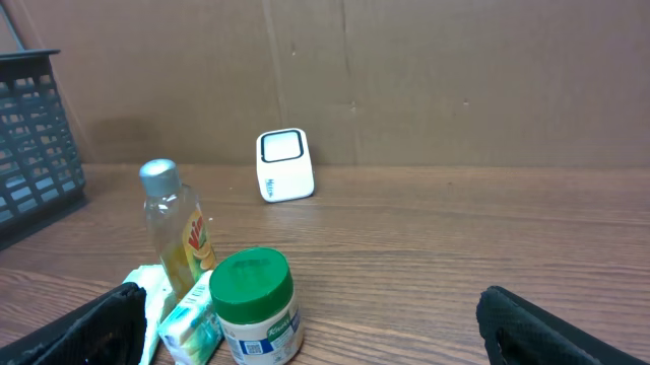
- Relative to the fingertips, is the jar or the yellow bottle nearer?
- The jar is nearer.
